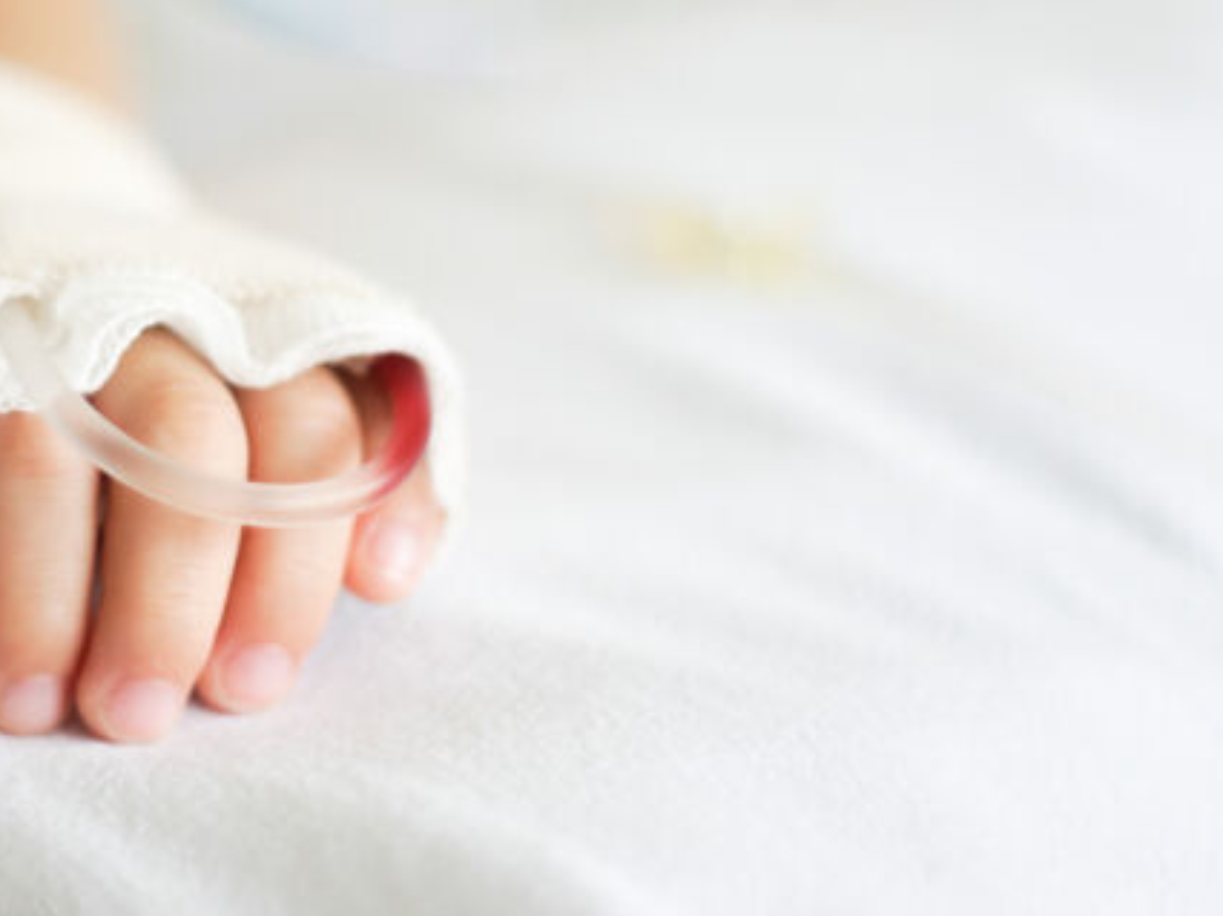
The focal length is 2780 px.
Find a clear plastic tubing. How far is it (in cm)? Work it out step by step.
Pixel: (208, 483)
Opposite edges: (18, 380), (403, 478)
Apparent span = √((403 - 18)² + (478 - 380)²) = 397 px
True span ≈ 3.6 cm
Depth = focal length · true span / apparent span = 2780 · 3.6 / 397 = 25.2 cm
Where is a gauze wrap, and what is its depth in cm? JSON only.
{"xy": [55, 239], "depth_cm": 27.6}
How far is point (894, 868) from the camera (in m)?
0.238
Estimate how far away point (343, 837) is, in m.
0.240
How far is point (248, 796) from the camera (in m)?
0.248
